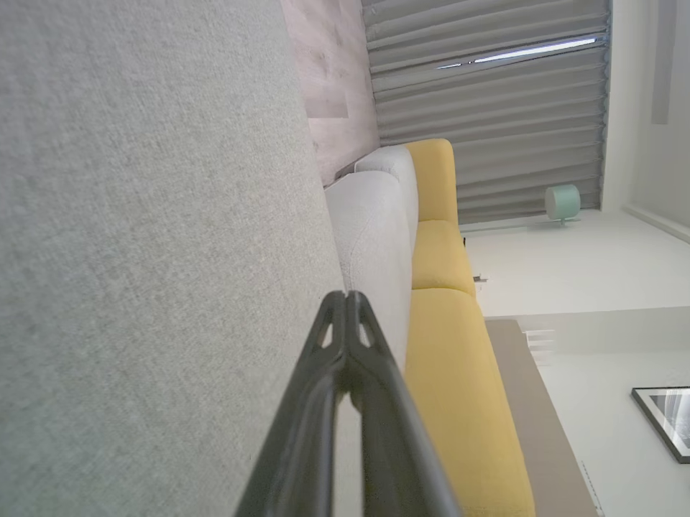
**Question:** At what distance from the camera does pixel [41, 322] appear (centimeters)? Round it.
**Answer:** about 10 cm

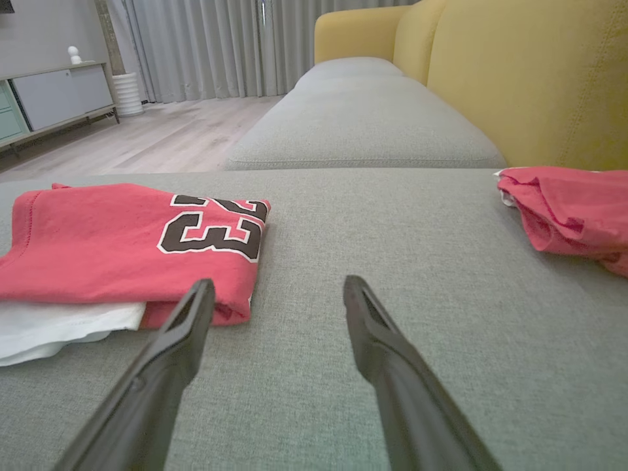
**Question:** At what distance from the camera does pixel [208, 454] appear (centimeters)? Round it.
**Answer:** about 14 cm

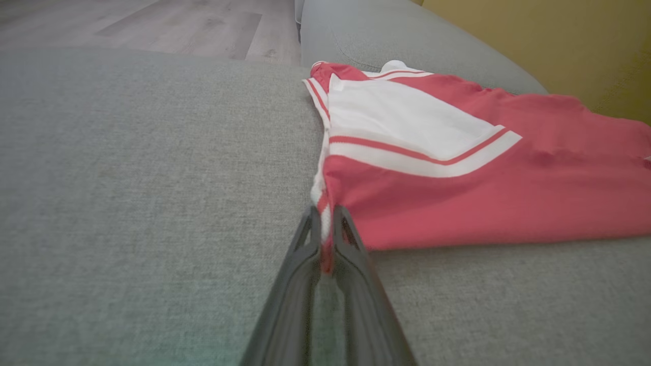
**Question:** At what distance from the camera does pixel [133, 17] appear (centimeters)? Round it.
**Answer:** about 133 cm

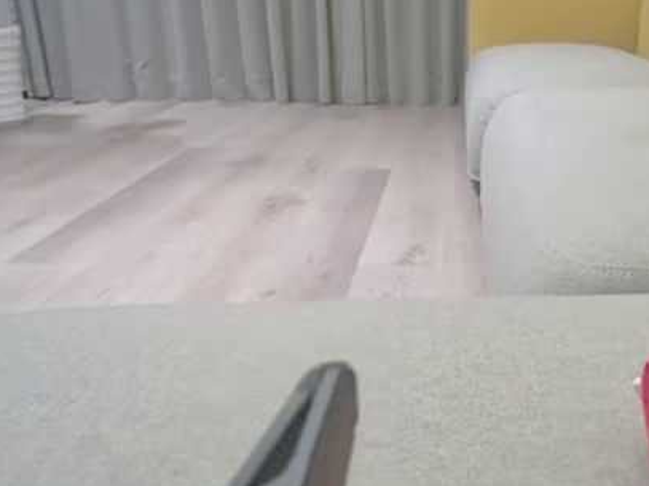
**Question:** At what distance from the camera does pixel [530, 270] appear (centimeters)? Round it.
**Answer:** about 72 cm

